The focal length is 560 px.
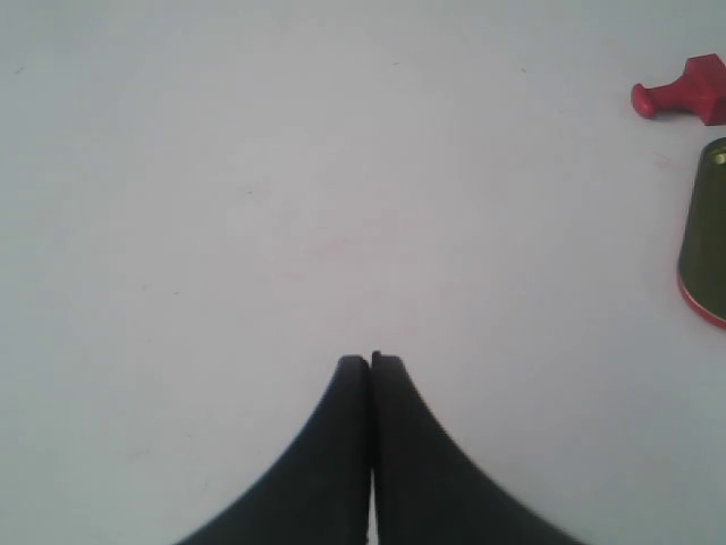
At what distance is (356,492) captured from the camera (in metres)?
0.07

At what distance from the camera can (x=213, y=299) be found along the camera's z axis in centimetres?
26.9

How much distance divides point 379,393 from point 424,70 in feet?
1.12

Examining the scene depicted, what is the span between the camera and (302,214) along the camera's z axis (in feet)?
1.00

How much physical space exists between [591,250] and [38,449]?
262 mm

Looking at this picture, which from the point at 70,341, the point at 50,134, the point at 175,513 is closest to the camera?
the point at 175,513

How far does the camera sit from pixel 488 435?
0.718 feet

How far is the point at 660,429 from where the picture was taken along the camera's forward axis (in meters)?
0.22

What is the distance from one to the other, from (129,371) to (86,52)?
304 millimetres

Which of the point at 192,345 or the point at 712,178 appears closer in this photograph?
the point at 192,345

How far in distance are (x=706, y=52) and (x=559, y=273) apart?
24.3 cm

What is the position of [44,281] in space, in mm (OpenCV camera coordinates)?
(-158, 17, 283)

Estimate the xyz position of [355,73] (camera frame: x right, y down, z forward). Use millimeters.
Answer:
(-4, -125, 403)

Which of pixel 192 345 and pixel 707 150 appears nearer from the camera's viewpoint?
pixel 192 345

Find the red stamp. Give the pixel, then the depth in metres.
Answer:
(683, 94), 0.344 metres

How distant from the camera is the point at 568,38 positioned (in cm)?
42.4

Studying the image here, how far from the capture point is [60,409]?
23.5 cm

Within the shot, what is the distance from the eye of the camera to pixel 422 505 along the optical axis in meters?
0.07
